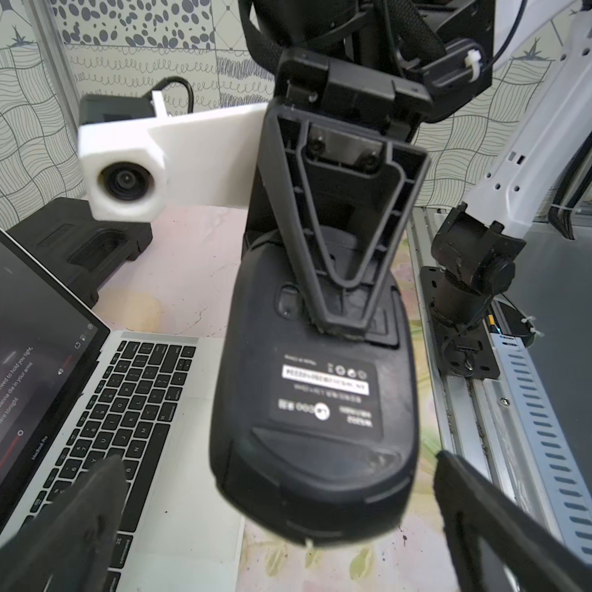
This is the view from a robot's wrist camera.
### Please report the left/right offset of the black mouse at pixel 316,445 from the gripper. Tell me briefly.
About 0.8cm right.

